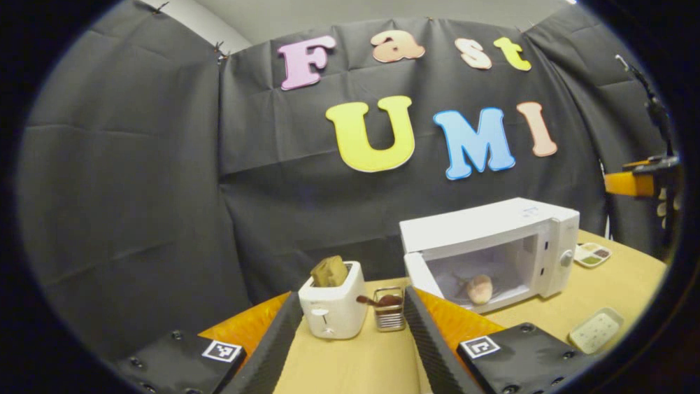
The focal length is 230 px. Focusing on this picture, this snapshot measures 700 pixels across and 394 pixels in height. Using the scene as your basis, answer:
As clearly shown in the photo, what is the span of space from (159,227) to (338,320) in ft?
2.008

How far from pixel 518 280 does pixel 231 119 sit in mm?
1256

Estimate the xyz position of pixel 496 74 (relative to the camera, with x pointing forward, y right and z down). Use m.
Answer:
(0.796, 0.761, -0.710)

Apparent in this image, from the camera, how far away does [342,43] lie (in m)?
0.886

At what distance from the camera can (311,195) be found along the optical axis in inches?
32.46

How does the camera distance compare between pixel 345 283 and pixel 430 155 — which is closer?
pixel 345 283

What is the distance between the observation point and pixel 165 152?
1.828 feet

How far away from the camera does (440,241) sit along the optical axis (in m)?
0.434

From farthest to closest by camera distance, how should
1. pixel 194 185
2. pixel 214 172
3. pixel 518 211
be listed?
pixel 214 172 > pixel 194 185 > pixel 518 211

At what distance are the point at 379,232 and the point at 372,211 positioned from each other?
9.3 cm

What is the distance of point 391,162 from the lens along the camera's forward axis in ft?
2.709

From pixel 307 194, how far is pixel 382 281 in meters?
0.469

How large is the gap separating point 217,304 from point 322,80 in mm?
1136

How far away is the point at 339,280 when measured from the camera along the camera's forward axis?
53.4 centimetres

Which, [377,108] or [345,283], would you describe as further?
[377,108]

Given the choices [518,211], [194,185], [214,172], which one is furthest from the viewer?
[214,172]

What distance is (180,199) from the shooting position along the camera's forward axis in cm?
60.5

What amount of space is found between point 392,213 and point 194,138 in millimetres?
840

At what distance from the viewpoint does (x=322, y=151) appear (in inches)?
32.79

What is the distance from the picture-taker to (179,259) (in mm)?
545

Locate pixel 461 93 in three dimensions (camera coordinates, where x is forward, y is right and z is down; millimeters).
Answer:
(817, 508, -528)

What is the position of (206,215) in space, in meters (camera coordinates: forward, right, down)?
(0.701, -0.528, 0.082)
